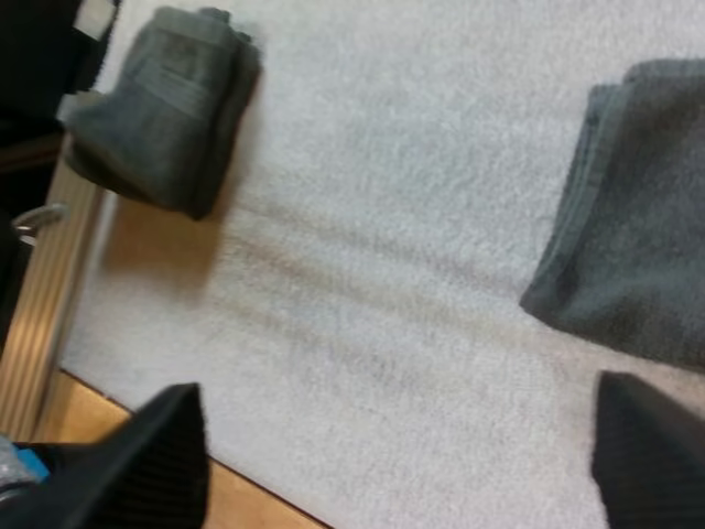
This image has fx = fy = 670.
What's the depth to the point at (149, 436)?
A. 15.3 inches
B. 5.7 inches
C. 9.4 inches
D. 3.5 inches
D
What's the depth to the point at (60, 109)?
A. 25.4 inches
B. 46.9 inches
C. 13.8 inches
B
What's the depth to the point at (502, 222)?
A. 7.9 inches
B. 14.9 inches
B
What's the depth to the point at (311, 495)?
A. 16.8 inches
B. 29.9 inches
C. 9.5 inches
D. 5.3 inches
A
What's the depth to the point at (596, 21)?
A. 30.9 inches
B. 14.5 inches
B
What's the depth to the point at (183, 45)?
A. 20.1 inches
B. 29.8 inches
A
